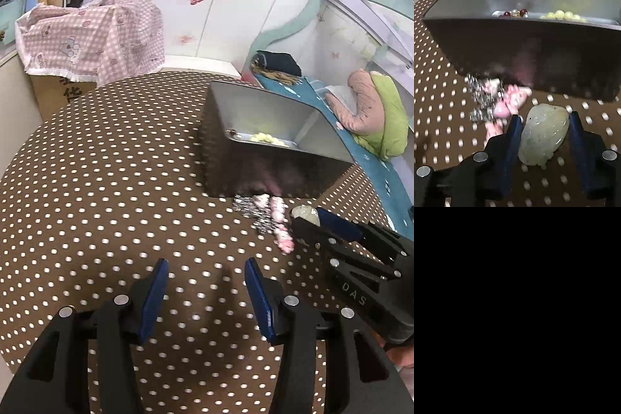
camera range to pixel <555, 4> (cm) ... 17.2
pixel <477, 95> to pixel <579, 133> straight line (cm) ... 9.0
pixel <457, 94> / pixel <603, 154> distance (cm) ... 13.0
spatial distance pixel <508, 91> to pixel <555, 4> (cm) ... 10.3
more remote of pixel <457, 94> and pixel <509, 53> ... pixel <457, 94>
